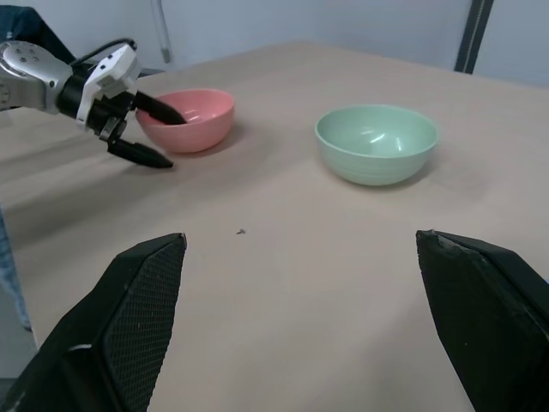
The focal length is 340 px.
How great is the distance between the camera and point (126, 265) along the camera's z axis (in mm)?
73

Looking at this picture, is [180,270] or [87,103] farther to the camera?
[87,103]

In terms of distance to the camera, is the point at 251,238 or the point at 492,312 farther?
the point at 251,238

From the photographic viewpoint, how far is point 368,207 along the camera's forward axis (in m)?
0.328

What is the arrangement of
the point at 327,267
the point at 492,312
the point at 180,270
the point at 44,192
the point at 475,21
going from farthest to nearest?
1. the point at 475,21
2. the point at 44,192
3. the point at 327,267
4. the point at 180,270
5. the point at 492,312

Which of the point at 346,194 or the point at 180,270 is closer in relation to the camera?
the point at 180,270

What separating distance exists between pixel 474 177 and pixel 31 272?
435 mm

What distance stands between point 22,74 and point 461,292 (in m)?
0.419

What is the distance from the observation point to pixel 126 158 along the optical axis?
392mm

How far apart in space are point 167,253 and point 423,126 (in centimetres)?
35.8

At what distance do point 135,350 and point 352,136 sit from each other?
0.383 m

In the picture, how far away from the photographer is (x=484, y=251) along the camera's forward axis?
0.073m

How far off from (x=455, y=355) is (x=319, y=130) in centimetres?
32.1

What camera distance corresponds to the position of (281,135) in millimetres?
459

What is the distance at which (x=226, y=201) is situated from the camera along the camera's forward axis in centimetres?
34.8

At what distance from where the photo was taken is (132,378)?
0.211 feet

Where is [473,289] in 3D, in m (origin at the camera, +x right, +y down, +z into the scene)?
(0.043, 0.018, 0.071)

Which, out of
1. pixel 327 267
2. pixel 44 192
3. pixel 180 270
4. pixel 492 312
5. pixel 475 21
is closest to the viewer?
pixel 492 312

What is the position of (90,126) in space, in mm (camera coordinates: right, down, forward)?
(-196, -86, 365)

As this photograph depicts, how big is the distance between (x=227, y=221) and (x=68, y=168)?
238 millimetres

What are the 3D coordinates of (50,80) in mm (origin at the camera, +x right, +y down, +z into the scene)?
(-227, -129, 344)

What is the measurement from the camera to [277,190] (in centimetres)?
36.0

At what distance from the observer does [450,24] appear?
32.75 inches
